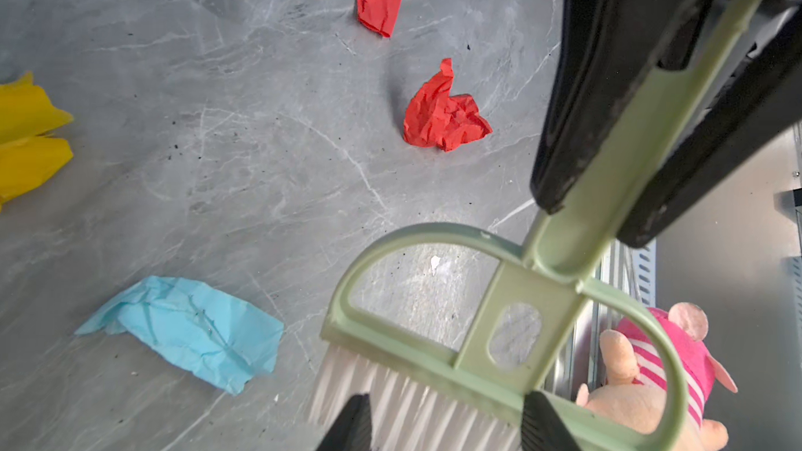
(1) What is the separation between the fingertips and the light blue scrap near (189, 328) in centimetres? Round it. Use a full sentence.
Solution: Right now, the light blue scrap near (189, 328) is 17 centimeters from the gripper tips.
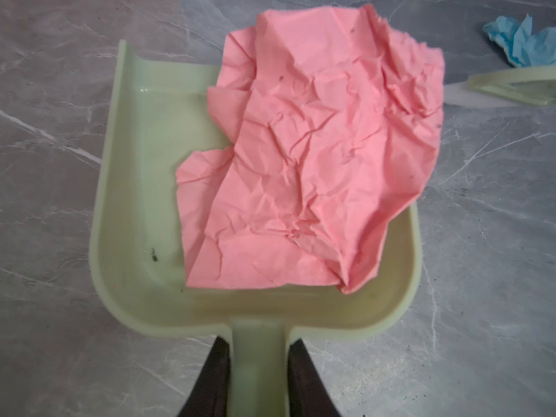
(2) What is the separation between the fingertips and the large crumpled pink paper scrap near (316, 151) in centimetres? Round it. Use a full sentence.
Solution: Right now, the large crumpled pink paper scrap near (316, 151) is 8 centimeters from the gripper tips.
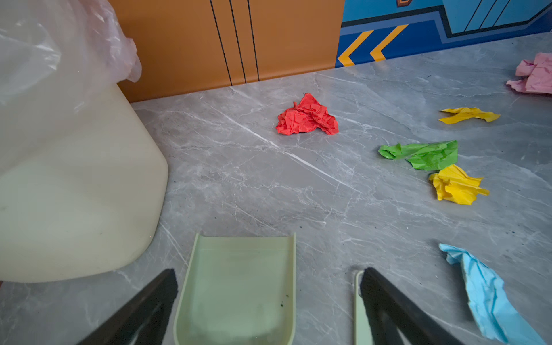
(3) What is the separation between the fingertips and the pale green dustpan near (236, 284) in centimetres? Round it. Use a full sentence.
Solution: Right now, the pale green dustpan near (236, 284) is 16 centimeters from the gripper tips.
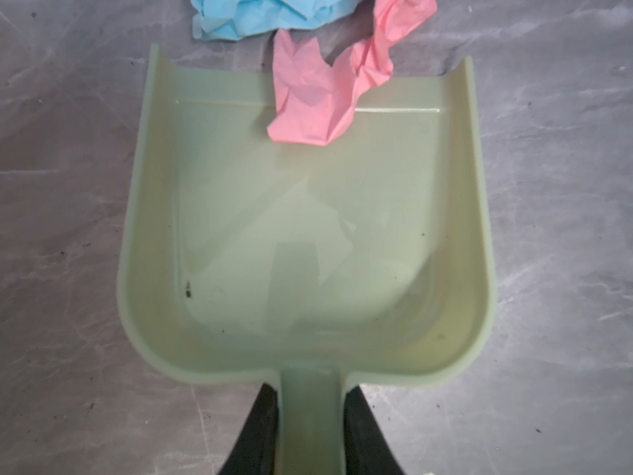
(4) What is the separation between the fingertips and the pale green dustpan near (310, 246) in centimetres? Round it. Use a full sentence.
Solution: Right now, the pale green dustpan near (310, 246) is 5 centimeters from the gripper tips.
